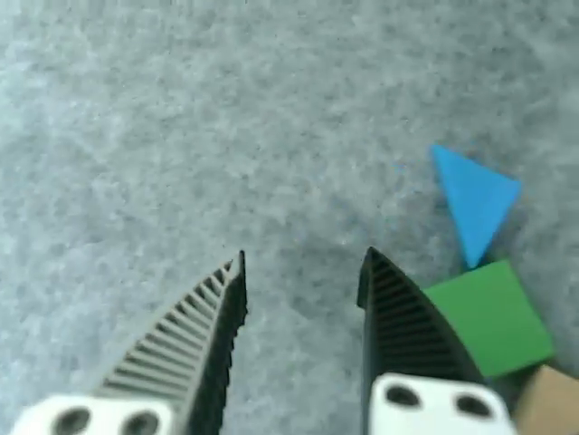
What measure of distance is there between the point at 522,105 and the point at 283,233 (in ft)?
0.334

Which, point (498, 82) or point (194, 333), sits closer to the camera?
point (194, 333)

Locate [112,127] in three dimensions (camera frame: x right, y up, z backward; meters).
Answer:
(-0.067, 0.034, -0.165)

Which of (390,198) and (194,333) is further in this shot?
(390,198)

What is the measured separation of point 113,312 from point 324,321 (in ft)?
0.259

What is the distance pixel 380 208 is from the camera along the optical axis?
0.153 meters

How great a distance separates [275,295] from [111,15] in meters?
0.132

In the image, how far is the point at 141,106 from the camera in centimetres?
16.5

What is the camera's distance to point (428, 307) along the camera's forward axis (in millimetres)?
100

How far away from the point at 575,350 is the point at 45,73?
22.7cm

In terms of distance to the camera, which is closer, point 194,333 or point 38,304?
point 194,333

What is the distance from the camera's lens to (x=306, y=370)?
147 millimetres

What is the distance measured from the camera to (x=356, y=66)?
0.162 metres

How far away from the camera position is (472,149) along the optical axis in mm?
154

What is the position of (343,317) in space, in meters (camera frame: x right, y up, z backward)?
(0.023, -0.038, -0.149)

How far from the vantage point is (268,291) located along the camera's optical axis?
15.2 centimetres

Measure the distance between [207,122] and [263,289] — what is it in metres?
0.068

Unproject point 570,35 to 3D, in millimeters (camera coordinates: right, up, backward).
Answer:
(112, 68, -158)

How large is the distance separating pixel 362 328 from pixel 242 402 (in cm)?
5.1

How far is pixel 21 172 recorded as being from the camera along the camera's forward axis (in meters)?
0.166

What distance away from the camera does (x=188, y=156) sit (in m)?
0.160
